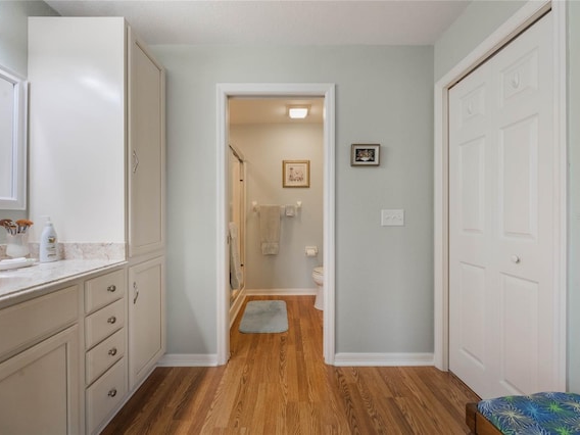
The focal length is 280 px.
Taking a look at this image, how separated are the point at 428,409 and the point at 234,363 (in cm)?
129

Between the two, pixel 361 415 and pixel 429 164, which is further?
pixel 429 164

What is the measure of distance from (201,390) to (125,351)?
55cm

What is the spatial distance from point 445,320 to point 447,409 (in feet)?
1.94

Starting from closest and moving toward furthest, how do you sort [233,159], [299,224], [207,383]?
[207,383]
[233,159]
[299,224]

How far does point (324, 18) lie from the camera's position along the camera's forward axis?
6.04ft

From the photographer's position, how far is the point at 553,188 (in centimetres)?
122

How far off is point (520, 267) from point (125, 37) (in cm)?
242

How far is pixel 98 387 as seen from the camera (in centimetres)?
133

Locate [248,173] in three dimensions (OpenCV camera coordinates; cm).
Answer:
(-57, -61, 388)

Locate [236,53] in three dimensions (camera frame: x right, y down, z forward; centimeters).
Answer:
(-40, -122, 209)

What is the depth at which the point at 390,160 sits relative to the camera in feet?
6.96

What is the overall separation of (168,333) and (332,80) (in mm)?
2241

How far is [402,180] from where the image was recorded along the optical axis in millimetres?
2125

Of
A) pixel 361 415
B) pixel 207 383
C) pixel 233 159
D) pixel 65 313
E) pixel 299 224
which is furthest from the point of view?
pixel 299 224

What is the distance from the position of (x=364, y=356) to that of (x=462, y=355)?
64 centimetres

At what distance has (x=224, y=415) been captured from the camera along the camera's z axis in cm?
155

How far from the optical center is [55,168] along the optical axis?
5.12 ft

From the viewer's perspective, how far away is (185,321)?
2091 millimetres

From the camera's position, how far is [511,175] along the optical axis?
147cm

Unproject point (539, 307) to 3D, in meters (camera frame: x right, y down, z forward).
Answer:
(1.15, 0.41, 1.31)

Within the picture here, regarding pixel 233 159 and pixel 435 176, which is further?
pixel 233 159

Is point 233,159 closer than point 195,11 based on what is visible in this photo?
No
